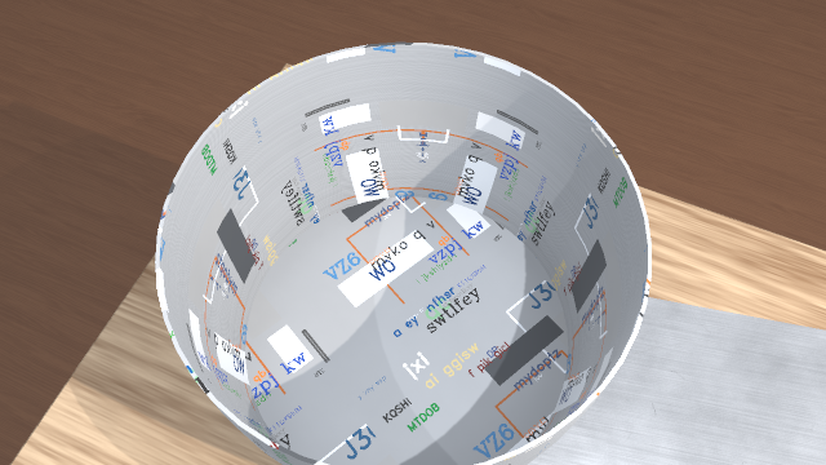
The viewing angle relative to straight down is 29°.
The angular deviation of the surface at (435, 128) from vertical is 5°.
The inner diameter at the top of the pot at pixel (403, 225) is 0.254 m.
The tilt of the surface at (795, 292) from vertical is 90°.
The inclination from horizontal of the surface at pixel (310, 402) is 0°.
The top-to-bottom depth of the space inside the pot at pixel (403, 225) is 0.151 m.
